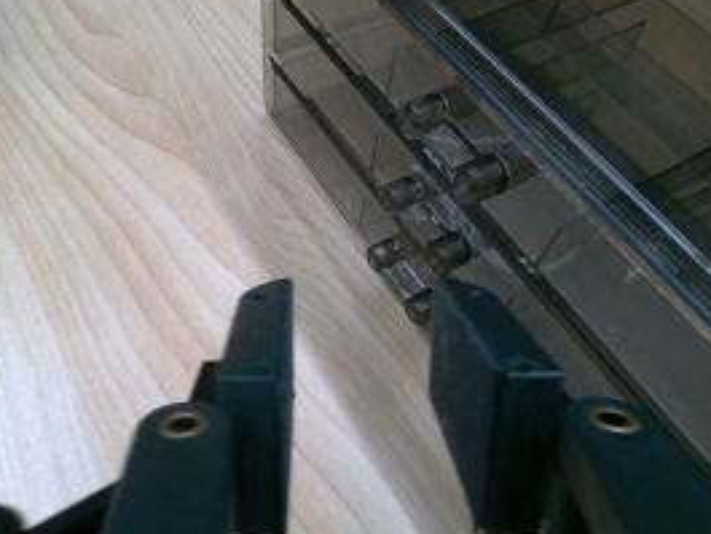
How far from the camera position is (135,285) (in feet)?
0.735

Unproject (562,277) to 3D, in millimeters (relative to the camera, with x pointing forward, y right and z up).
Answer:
(151, 52, -3)

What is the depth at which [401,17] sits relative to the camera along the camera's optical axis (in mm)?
164

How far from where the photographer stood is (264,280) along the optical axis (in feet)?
0.759

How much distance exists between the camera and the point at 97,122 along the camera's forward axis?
266mm

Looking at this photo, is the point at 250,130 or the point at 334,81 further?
the point at 250,130

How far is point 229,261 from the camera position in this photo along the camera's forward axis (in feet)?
0.768

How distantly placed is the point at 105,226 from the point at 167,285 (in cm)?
4.0

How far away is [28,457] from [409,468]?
0.129 meters

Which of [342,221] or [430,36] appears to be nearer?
[430,36]

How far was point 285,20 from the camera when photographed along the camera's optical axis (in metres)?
0.224

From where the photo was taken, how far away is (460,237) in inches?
7.11

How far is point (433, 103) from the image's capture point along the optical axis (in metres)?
0.160

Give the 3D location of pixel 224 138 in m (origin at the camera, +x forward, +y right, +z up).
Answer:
(0.268, -0.061, 0.059)

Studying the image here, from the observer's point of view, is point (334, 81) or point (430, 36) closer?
point (430, 36)

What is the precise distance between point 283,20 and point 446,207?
0.345 ft

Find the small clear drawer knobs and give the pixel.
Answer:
[430, 194]

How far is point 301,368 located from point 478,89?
0.115 m
